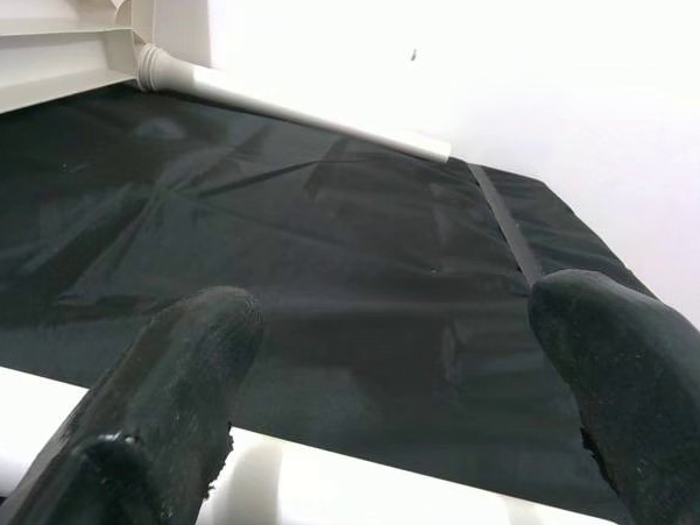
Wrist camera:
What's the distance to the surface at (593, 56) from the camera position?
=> Looks like 20.6 inches.
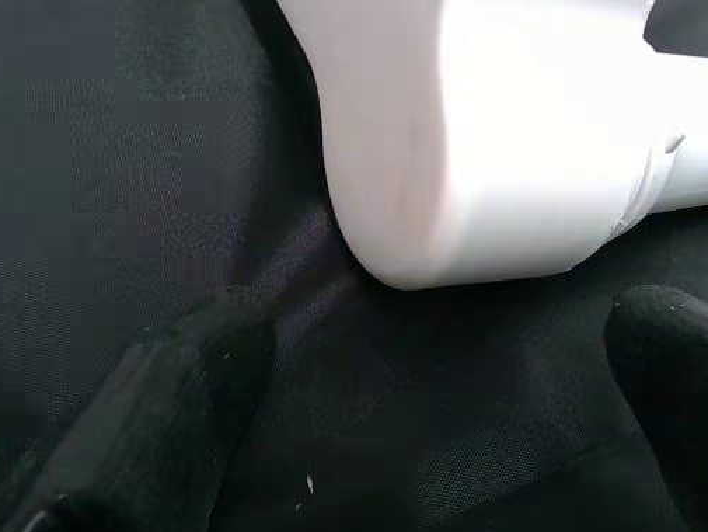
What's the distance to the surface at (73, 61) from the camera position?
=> Looks like 4.9 inches.
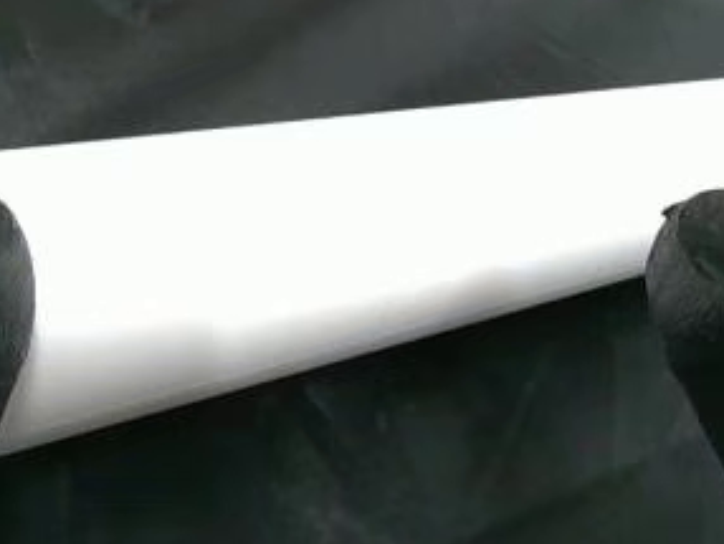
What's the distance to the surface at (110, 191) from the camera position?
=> Looks like 4.5 inches.
